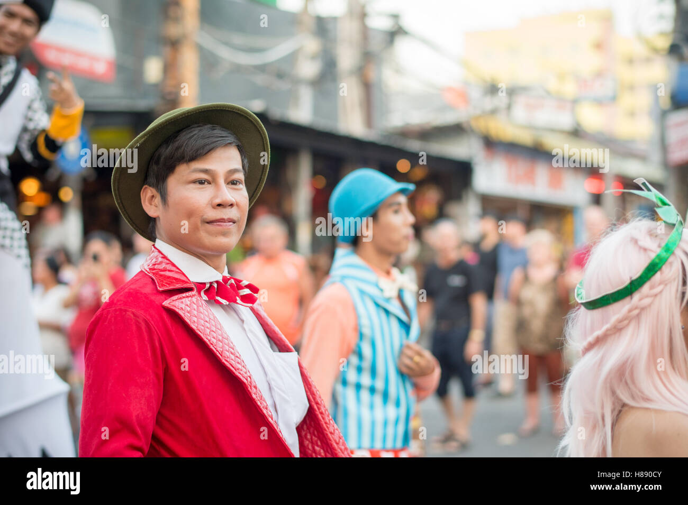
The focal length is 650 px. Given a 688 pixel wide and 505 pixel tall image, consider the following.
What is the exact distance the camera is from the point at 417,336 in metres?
2.99

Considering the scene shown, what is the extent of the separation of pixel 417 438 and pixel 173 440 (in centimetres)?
262

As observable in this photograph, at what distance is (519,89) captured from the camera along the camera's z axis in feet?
45.5

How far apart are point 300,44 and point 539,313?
25.3 feet

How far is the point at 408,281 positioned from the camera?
306cm

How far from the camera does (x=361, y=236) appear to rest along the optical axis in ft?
10.1

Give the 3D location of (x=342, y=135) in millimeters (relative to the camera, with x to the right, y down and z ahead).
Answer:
(-33, -2106, 11758)

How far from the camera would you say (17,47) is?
102 inches

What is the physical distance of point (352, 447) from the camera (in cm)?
265

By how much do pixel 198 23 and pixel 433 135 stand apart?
6.10m

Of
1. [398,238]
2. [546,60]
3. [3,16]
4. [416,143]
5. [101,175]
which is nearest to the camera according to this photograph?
[3,16]

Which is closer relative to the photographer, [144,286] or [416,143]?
[144,286]

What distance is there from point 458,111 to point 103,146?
870 cm

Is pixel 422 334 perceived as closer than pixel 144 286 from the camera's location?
No

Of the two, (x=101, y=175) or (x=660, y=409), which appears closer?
(x=660, y=409)

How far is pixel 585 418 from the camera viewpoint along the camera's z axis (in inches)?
72.6

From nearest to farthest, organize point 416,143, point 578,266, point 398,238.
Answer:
1. point 398,238
2. point 578,266
3. point 416,143

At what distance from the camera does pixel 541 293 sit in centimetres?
669

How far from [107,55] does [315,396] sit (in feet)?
31.1

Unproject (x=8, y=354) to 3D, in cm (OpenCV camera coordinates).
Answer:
(-126, 38, 245)

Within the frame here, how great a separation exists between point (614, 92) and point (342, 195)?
13.3 meters

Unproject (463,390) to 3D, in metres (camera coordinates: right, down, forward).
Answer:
(1.15, 1.33, 6.30)

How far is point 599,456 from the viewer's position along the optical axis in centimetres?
177
